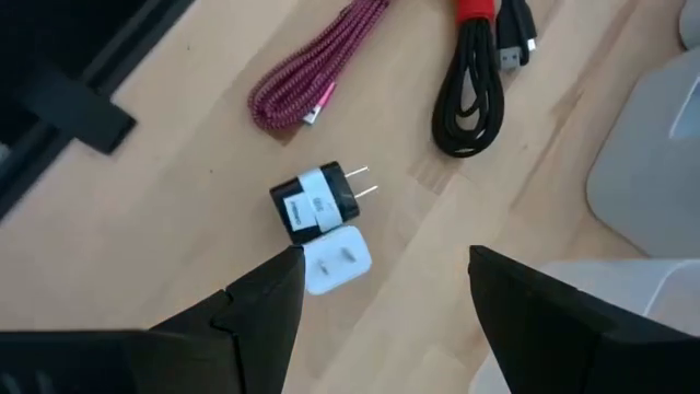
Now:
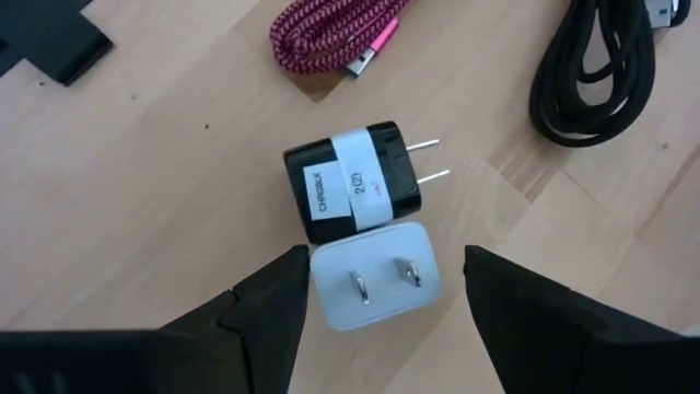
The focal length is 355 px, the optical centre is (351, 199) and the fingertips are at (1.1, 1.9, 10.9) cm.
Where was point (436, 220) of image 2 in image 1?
[372, 218]
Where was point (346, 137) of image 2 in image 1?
[307, 175]
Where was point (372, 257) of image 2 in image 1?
[330, 249]
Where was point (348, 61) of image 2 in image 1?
[303, 116]
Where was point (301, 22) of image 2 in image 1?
[268, 95]
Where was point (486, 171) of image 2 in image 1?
[405, 179]
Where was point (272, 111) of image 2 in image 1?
[254, 155]
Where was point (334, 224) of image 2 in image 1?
[307, 231]
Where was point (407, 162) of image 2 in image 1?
[347, 186]
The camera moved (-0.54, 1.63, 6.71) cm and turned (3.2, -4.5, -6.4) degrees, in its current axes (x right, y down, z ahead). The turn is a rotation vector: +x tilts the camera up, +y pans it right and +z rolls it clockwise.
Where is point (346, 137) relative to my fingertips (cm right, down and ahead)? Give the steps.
Match in image 1: (307, 175)
Lens distortion: small
With the camera's turn undone = (307, 175) rotated by (-3.2, 4.5, 6.4) degrees = (337, 192)
Shift in y = 192 - 137 = 55 px
Pixels from centre = 192 - 199 = -7 px
Depth = (focal length · move down - pixels from centre · move ahead) / shift = (355 · 1.63 - (-7) · 6.71) / 55 = (578.65 - (-46.97)) / 55 = 625.62 / 55 = 11.4 cm
Right of the camera = (x - centre x) · depth / focal length = (346 - 351) · 11.4 / 355 = -0.2 cm
Down from the camera = (y - centre y) · depth / focal length = (137 - 199) · 11.4 / 355 = -2.0 cm
From the fingertips = (right, down, depth) - fingertips = (-0.2, -2.0, 11.4) - (1.1, 1.9, 10.9) = (-1.3, -3.9, 0.5) cm
Between the fingers? no
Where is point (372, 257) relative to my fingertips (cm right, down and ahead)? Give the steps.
Match in image 1: (330, 249)
Lens distortion: small
With the camera's turn undone = (330, 249) rotated by (-3.2, 4.5, 6.4) degrees = (351, 268)
Shift in x = 351 - 372 = -21 px
Pixels from centre = 351 - 351 = 0 px
Depth = (focal length · move right - pixels from centre · move ahead) / shift = (355 · (-0.54) - 0 · 6.71) / (-21) = (-191.7 - 0) / (-21) = -191.7 / (-21) = 9.1 cm
Right of the camera = (x - centre x) · depth / focal length = (372 - 351) · 9.1 / 355 = 0.5 cm
Down from the camera = (y - centre y) · depth / focal length = (257 - 199) · 9.1 / 355 = 1.5 cm
From the fingertips = (right, down, depth) - fingertips = (0.5, 1.5, 9.1) - (1.1, 1.9, 10.9) = (-0.6, -0.4, -1.8) cm
Between the fingers? yes
